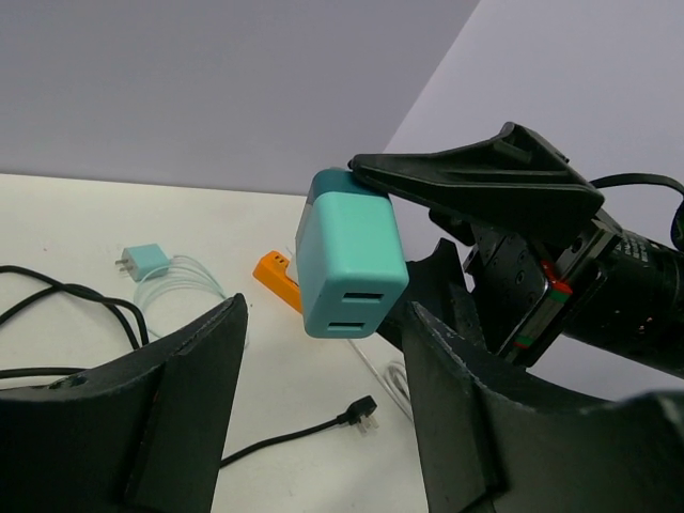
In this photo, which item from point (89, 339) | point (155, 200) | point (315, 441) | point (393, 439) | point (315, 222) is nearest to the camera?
point (315, 222)

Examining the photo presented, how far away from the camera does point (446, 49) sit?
2.755ft

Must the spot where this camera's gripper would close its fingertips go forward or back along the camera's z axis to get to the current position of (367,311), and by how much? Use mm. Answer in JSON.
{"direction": "back", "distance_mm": 20}

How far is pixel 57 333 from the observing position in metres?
0.426

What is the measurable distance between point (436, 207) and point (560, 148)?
0.706 m

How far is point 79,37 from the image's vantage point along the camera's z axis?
0.480 m

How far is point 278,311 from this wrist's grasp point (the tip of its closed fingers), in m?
0.478

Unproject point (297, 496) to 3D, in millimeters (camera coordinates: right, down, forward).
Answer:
(-45, 246, 431)

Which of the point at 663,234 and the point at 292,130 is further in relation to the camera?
the point at 292,130

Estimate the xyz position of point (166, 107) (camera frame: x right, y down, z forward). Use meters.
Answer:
(-0.252, -0.219, 0.599)

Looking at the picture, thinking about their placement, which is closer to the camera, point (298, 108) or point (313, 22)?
point (313, 22)

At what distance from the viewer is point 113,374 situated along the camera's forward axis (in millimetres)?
81

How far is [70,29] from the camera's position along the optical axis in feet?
1.539

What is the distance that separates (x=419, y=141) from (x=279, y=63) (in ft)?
1.245

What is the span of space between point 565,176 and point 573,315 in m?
0.051

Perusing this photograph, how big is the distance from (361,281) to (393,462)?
47.9cm

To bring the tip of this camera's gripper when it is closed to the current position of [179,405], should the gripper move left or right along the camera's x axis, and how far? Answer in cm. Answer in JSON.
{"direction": "left", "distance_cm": 2.8}

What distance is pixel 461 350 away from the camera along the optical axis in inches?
3.85

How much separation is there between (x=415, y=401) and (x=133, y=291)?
475 millimetres

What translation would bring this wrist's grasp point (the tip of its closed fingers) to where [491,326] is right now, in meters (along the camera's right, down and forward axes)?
(0.071, 0.012, 0.032)

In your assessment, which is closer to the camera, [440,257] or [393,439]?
[440,257]

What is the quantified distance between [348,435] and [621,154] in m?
0.602

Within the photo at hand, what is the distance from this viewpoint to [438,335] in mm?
108

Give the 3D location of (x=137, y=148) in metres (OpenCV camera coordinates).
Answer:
(-0.303, -0.166, 0.620)

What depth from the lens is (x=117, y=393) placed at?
6.8 cm

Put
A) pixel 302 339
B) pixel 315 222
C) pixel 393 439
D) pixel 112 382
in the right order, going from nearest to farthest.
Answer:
pixel 112 382 < pixel 315 222 < pixel 393 439 < pixel 302 339

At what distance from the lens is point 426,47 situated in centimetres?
80.7
